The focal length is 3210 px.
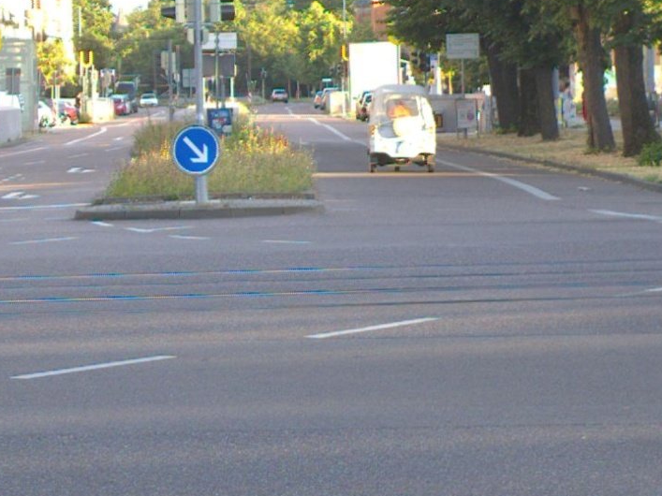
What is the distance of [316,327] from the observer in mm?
20746

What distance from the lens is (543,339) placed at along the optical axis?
64.8ft

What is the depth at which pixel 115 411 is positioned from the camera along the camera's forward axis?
15898 mm

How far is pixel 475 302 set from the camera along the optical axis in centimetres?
2271

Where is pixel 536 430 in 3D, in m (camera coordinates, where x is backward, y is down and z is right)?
(-15.04, 0.84, 0.96)

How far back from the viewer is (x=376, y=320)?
69.1 feet

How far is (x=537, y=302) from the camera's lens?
22.5 metres

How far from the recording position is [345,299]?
76.8 feet

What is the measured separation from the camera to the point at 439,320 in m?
20.9

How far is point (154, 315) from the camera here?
2218cm

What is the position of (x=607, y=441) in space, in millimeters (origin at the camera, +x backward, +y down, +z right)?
(-14520, 867, 1246)

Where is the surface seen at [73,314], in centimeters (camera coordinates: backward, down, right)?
(-2235, 47, -180)
